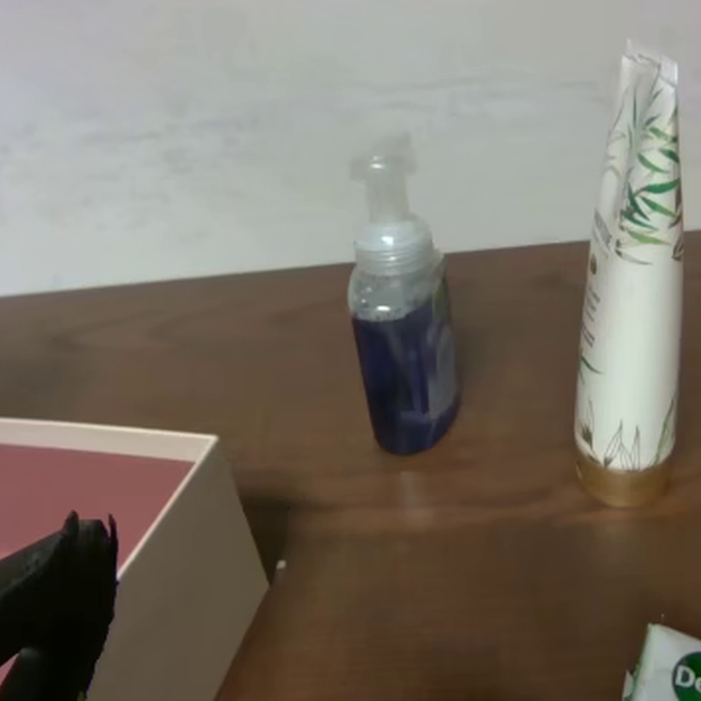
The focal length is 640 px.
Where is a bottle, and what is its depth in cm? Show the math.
Position in the image: (399, 295)
Edges: (348, 301), (446, 289)
Apparent size = √((446 − 348)² + (301 − 289)²) = 99 px
Real size ≈ 5.4 cm
Distance = focal length × real size ÷ apparent size = 640 × 5.4 ÷ 99 = 34.9 cm
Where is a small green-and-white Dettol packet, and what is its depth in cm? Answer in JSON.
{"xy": [690, 670], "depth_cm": 21.6}
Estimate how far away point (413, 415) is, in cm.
35.9
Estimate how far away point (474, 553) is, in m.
0.306
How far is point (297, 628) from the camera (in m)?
0.280
